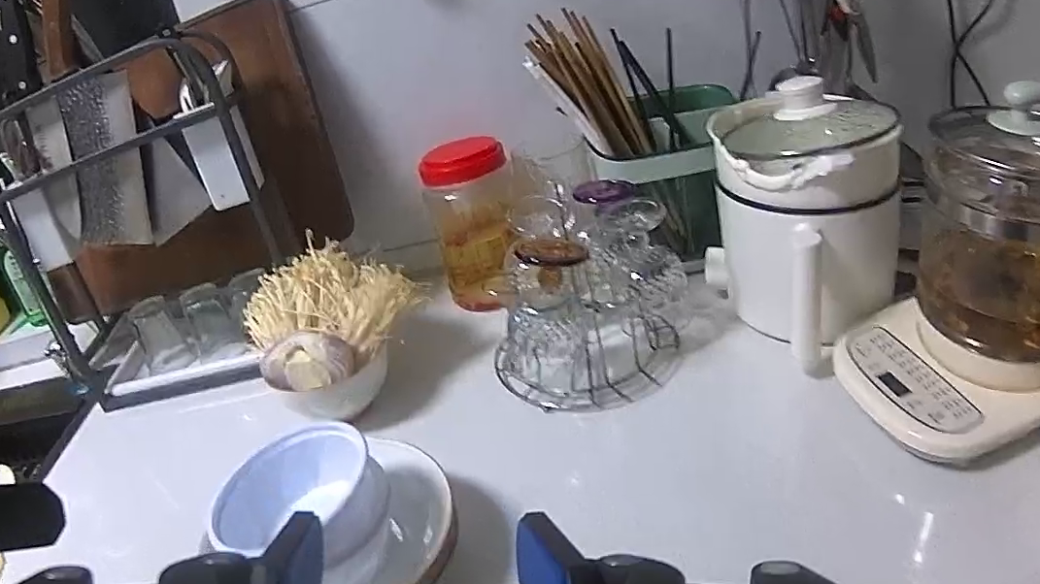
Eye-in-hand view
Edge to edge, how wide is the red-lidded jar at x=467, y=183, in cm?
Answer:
About 7.7 centimeters.
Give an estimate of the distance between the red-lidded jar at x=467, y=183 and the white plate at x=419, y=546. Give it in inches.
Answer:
Looks like 15.7 inches.
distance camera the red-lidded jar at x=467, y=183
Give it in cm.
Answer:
Around 71.5 centimeters.
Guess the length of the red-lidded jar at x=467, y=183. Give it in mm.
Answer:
It's about 183 millimeters long.
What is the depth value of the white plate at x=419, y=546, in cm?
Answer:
The depth is 45.3 centimeters.
